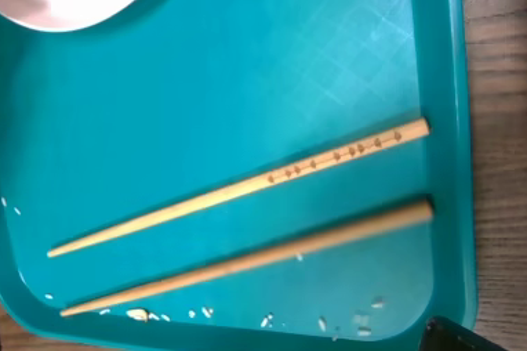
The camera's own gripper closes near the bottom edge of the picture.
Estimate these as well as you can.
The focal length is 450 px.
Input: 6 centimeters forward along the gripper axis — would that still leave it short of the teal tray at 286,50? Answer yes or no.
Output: yes
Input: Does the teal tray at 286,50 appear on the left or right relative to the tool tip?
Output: right
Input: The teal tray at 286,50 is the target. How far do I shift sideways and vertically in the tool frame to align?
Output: 3.8 centimeters to the right, 3.8 centimeters up
